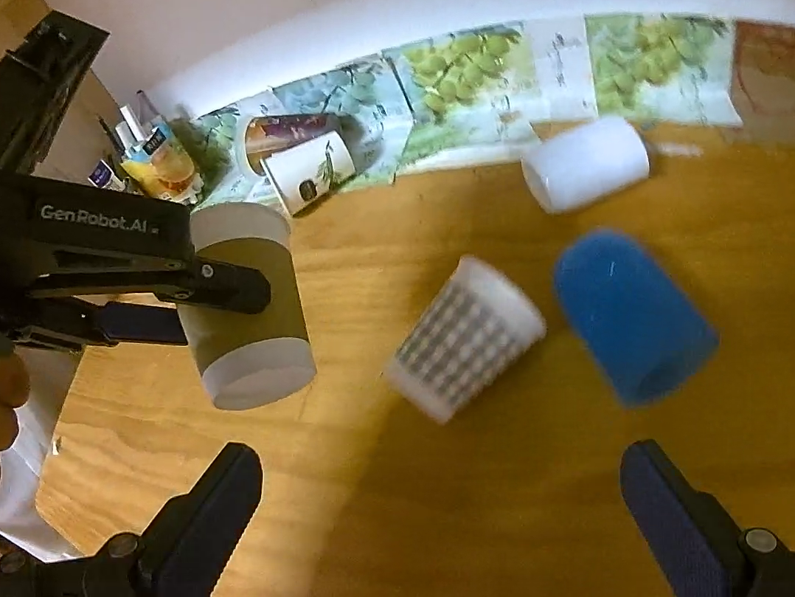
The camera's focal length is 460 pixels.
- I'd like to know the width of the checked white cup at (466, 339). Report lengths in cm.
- 5.8 cm
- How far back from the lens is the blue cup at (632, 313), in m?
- 0.240 m
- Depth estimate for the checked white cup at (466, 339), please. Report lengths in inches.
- 10.2 in
